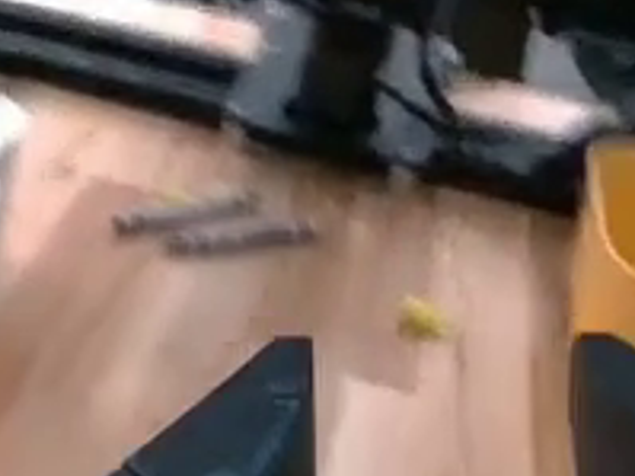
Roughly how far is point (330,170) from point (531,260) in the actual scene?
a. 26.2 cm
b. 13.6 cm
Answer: b
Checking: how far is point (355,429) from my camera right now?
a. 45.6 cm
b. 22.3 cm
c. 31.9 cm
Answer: a
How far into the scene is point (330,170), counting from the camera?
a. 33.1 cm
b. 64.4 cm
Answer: b
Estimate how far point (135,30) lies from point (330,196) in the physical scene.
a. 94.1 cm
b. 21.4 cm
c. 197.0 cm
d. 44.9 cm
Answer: b
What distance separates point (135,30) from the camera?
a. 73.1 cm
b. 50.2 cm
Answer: a
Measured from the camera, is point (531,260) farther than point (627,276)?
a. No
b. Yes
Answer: b
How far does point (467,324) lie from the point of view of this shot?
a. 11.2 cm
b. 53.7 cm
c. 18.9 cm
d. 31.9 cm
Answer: b
